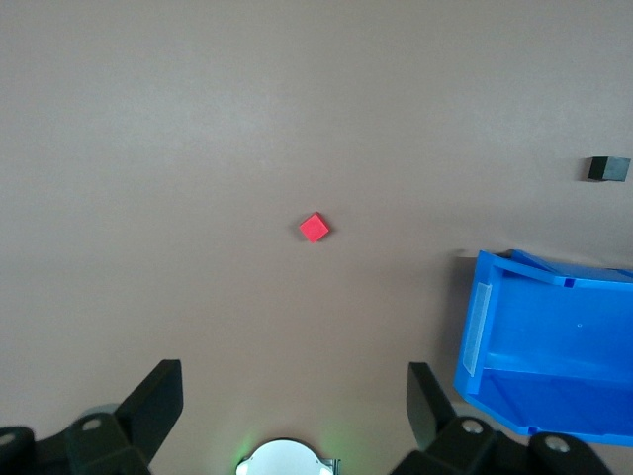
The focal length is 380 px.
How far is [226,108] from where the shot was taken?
0.60 metres

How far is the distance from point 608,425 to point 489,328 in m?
0.21

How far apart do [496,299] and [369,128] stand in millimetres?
327

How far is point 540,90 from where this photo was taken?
0.57m

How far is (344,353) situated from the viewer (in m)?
0.68

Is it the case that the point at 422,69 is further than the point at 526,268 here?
Yes

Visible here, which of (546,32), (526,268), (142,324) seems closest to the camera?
(526,268)

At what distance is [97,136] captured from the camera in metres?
0.61

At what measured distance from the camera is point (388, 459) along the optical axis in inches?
28.06

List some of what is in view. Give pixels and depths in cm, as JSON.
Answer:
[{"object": "black cube", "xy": [607, 167], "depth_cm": 57.1}, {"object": "red cube", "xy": [315, 228], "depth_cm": 61.2}]

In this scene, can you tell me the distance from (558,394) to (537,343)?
0.08 m

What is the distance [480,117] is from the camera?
0.58 meters

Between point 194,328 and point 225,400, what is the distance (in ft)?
0.49

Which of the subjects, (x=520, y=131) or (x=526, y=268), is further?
(x=520, y=131)

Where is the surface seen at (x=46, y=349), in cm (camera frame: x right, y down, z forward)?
(-50.0, 19.8, 69.6)

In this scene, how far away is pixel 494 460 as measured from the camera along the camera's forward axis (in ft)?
0.32

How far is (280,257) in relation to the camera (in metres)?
0.65

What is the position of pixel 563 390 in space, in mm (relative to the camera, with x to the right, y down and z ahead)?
(405, 247, 631)
